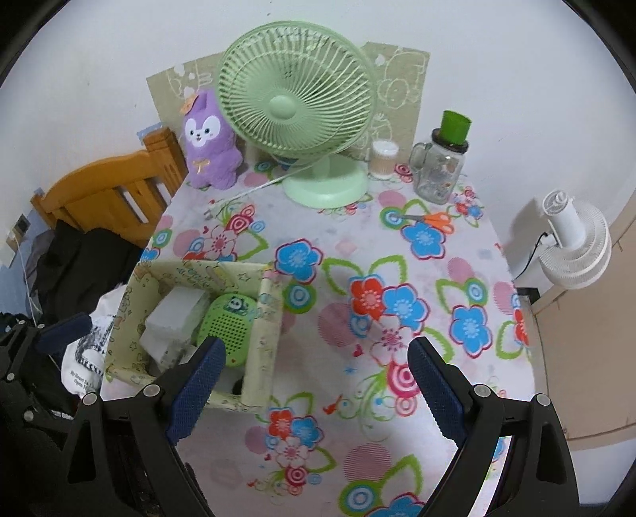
Query: Tell me how far into the scene the surface at (507, 378) sits, measured from the camera. (in cm) Return JSON.
Result: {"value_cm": 25.6}
Query: Find the real distance, not the image one, between the surface at (501, 328) and the surface at (180, 291). (in cm) Return JSON.
Result: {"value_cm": 47.3}
Query: Looking at this photo, is the surface at (173, 187) or the surface at (391, 298) farther from where the picture was taken? Return JSON.
Result: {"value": "surface at (173, 187)"}
Query: Is the surface at (297, 217) less than 61 cm out from the lens? Return JSON.
Result: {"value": true}
